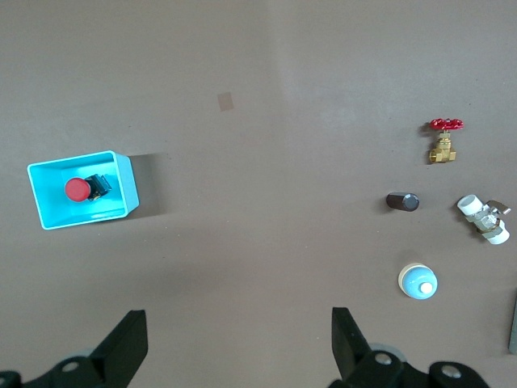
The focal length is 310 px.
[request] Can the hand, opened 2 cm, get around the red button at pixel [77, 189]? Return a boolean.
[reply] false
